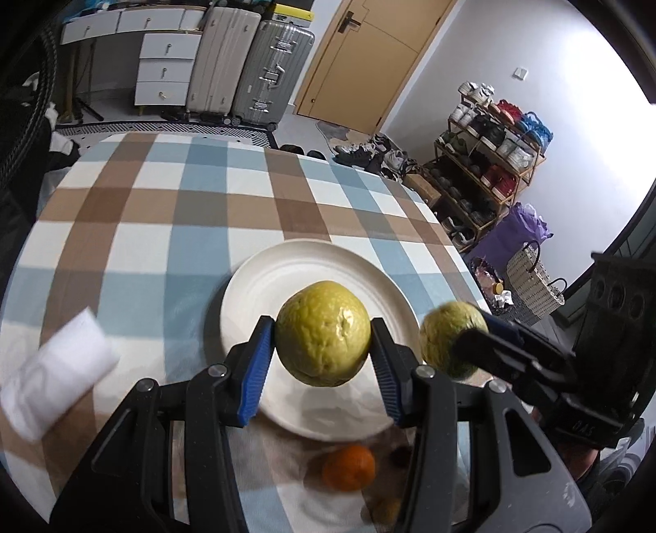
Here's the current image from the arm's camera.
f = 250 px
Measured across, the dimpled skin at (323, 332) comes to 4.6 centimetres.
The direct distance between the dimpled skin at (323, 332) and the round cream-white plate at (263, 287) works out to 14.0 centimetres.
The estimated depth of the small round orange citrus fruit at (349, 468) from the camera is 12.6 centimetres.
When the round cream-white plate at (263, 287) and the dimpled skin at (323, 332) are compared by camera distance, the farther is the round cream-white plate.
